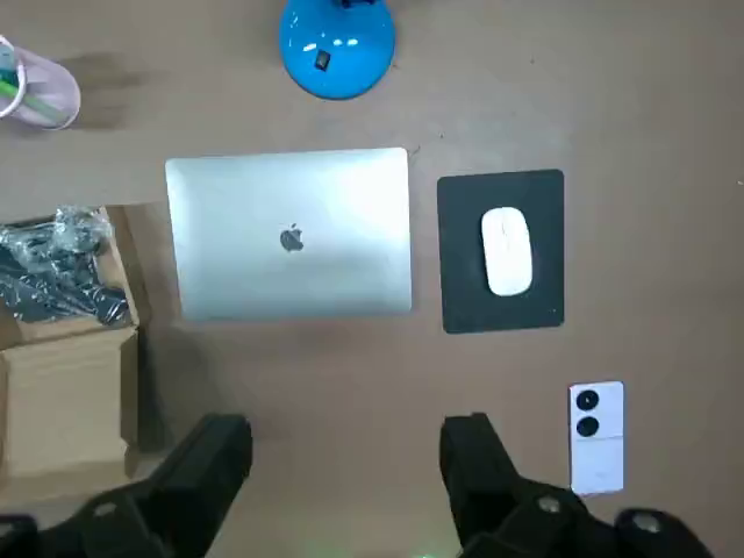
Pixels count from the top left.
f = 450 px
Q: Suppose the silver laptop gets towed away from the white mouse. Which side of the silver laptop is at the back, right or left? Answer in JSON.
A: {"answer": "right"}
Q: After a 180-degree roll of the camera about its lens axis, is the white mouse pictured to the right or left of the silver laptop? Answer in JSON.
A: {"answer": "left"}
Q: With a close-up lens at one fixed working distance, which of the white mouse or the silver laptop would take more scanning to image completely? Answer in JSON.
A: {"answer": "the silver laptop"}
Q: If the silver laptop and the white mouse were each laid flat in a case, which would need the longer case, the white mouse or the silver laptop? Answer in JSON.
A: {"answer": "the silver laptop"}
